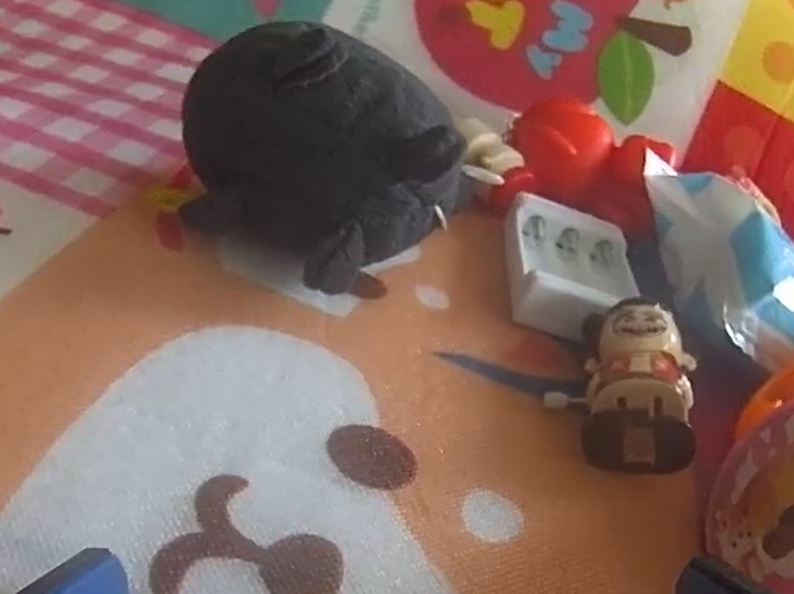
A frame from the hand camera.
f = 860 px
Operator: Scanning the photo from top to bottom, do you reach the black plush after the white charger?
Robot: No.
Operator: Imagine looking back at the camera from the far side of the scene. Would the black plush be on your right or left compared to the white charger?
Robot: Right.
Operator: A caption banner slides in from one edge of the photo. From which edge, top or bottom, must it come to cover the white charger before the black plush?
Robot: Bottom.
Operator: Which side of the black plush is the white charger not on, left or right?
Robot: Left.
